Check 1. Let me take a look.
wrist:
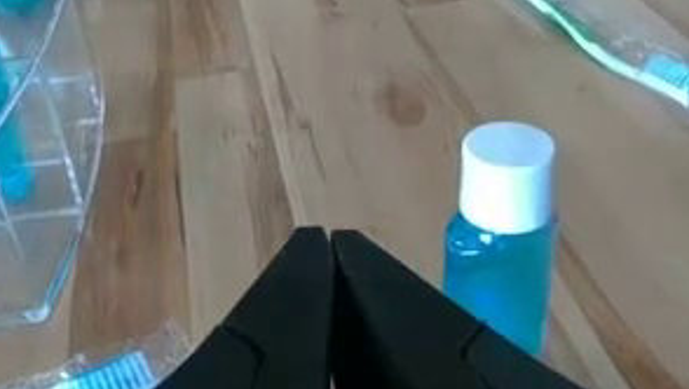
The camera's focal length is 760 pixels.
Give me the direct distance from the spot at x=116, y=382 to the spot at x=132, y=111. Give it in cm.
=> 16
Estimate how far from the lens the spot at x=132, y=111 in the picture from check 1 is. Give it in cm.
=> 37
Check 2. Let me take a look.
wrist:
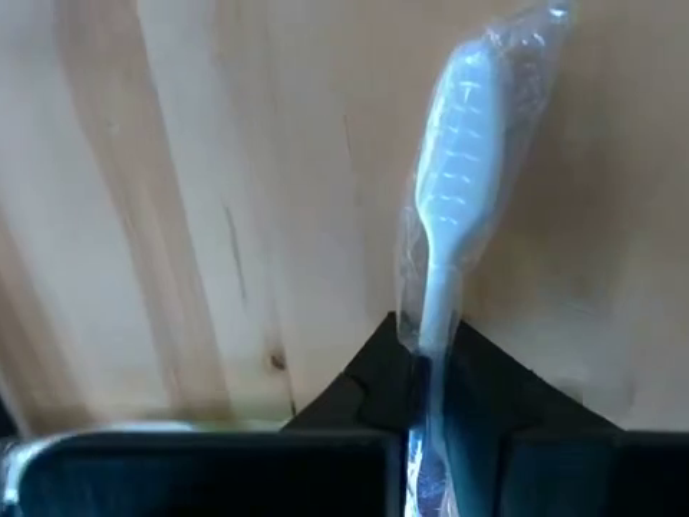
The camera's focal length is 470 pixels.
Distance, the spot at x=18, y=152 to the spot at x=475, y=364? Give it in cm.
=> 13
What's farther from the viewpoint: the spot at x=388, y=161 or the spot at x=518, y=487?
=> spot at x=388, y=161
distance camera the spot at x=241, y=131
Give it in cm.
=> 11
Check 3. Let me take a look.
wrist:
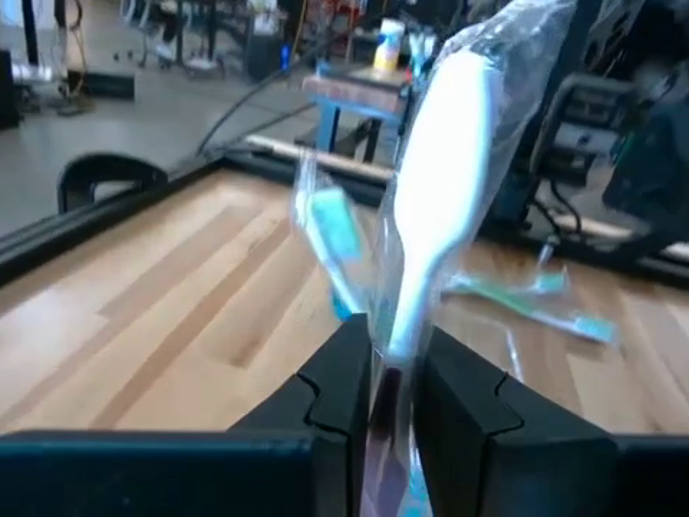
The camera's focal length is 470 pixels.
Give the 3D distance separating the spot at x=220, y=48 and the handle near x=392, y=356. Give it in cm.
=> 549
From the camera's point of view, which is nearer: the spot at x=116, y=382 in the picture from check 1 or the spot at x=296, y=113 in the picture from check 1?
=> spot at x=116, y=382 in the picture from check 1
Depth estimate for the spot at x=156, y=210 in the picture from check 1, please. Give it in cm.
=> 32
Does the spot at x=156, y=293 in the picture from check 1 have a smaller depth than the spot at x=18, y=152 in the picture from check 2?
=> No.
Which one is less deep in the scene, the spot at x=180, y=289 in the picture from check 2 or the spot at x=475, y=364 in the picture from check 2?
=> spot at x=475, y=364 in the picture from check 2
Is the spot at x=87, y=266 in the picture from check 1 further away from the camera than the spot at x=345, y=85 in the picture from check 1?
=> No.
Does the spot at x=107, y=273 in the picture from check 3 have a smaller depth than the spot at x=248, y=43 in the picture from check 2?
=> No.
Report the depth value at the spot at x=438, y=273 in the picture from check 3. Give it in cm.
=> 9
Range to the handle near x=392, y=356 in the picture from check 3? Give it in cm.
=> 9
